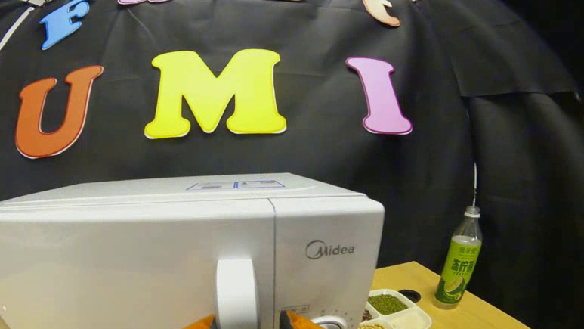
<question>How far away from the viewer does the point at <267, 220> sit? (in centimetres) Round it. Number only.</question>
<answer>13</answer>
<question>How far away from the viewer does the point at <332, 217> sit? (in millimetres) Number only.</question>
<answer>137</answer>
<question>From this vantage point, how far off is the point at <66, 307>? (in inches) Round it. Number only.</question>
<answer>4</answer>
